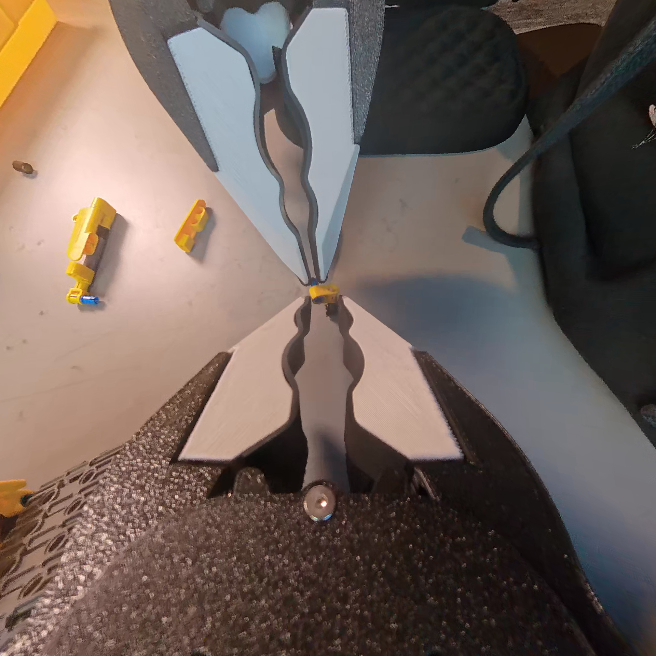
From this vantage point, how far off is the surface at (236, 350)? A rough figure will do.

10 cm.

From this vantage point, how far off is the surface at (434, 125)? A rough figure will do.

19 cm.

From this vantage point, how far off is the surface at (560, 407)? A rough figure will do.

15 cm.

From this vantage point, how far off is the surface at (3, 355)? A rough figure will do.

17 cm.

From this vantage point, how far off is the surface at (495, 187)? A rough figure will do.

16 cm.

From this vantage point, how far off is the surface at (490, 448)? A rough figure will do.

7 cm.

